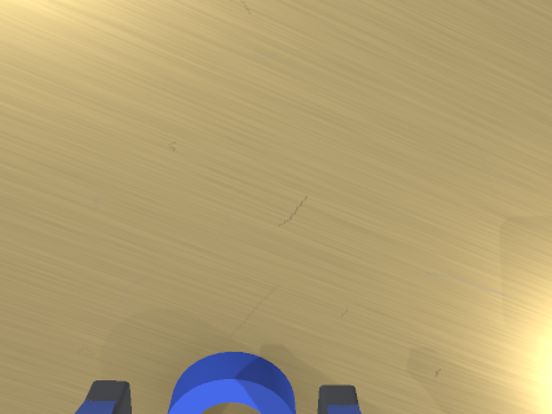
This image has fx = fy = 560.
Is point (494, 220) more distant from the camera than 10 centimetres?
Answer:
yes
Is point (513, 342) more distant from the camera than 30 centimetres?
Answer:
no
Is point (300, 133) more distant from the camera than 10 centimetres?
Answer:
yes
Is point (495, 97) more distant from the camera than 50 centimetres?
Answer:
no
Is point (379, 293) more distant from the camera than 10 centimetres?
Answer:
yes
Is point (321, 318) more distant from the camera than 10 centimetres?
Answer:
yes
